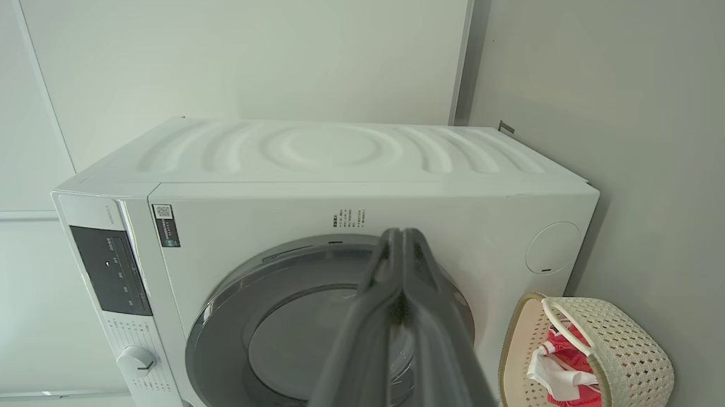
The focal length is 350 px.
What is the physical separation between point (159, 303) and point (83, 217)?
132 mm

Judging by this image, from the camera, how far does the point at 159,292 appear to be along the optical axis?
1.448ft

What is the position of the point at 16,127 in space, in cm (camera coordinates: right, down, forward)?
(-81.0, -17.8, 84.1)

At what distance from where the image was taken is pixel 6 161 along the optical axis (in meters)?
0.87

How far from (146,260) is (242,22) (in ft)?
1.96

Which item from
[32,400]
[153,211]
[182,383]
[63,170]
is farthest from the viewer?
[32,400]

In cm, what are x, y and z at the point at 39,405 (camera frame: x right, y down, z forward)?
(-98.4, 61.6, 107.1)

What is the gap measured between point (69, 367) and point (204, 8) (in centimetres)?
118.3

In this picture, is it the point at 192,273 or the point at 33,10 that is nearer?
the point at 192,273

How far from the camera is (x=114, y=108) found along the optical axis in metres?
0.84

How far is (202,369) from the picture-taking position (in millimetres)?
452

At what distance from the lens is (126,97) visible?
83.6 cm

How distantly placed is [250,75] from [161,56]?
190 millimetres

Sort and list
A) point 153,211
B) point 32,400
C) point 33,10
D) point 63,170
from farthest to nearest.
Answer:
point 32,400
point 63,170
point 33,10
point 153,211

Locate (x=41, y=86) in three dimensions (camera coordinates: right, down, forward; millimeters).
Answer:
(-727, -265, 814)

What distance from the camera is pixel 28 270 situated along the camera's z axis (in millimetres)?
986

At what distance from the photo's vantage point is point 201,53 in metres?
0.81

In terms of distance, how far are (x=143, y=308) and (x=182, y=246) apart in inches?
4.48

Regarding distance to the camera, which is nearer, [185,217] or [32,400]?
[185,217]

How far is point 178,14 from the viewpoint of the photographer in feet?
2.53

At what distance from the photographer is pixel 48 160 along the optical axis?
869mm

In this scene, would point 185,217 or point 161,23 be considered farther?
point 161,23

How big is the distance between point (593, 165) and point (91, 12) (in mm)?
1008
